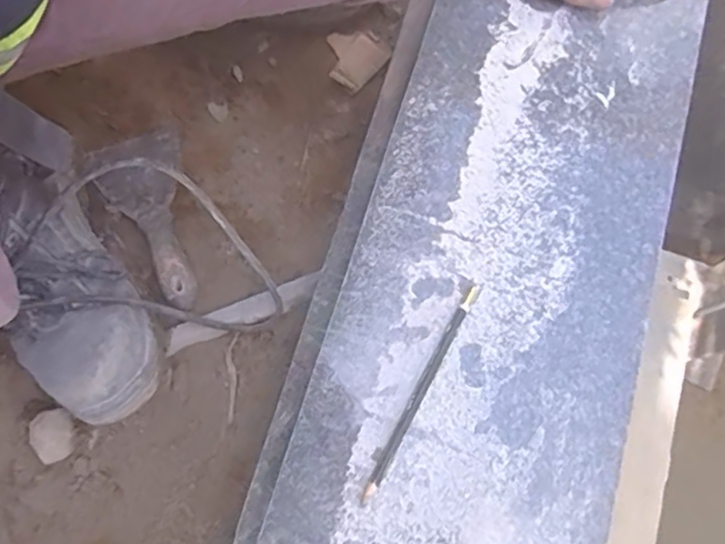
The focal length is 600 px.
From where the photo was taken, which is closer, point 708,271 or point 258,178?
point 258,178

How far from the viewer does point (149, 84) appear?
65.7 centimetres

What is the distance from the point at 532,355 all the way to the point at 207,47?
502 millimetres

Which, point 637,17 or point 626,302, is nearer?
point 626,302

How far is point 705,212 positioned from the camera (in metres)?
1.493

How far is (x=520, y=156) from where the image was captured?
0.461m

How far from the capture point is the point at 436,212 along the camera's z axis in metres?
0.447

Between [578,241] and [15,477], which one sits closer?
[578,241]

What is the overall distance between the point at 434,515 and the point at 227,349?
0.826ft

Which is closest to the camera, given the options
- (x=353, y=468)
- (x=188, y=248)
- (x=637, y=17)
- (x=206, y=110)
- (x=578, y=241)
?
(x=353, y=468)

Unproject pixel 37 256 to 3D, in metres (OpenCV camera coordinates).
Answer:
(-0.263, -0.012, 0.483)

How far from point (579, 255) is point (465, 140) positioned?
122 mm

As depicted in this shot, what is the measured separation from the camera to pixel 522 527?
1.274 ft

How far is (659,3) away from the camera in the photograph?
1.645ft

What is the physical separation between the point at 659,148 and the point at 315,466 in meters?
0.349

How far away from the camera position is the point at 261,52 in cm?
68.5

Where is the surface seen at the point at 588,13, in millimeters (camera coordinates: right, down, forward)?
(185, -212, 494)

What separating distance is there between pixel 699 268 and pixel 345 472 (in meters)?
1.430

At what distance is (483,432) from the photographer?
40.4 cm

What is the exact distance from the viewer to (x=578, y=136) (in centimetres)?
46.5

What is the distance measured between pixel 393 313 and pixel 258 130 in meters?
0.318

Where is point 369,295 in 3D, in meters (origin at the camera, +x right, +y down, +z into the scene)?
(0.005, 0.017, 0.429)

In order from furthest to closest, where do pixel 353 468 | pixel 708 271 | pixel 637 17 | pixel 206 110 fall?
pixel 708 271 > pixel 206 110 > pixel 637 17 > pixel 353 468
